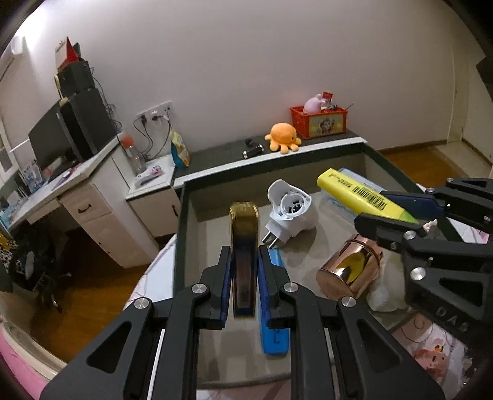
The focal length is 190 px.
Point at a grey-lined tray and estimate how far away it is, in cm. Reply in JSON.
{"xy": [190, 216], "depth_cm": 23.2}
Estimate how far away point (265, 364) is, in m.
0.12
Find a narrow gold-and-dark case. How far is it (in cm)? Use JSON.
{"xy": [243, 234], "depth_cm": 10.0}
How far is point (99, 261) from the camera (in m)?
1.16
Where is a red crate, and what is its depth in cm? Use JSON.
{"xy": [318, 121], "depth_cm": 99.5}
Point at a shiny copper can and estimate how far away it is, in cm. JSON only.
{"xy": [352, 271], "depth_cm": 12.1}
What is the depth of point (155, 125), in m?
1.04
